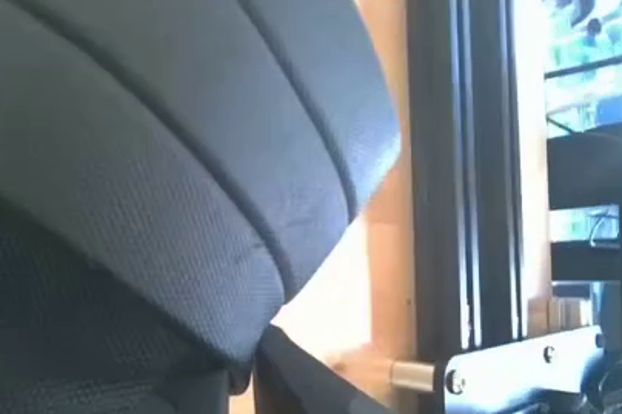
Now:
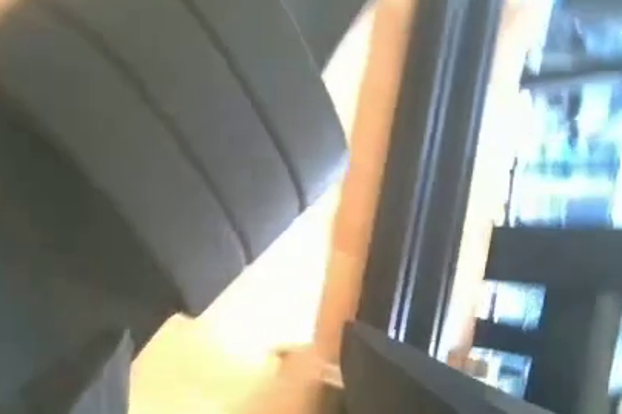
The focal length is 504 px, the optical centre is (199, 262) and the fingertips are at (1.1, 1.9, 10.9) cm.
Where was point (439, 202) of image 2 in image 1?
[484, 134]
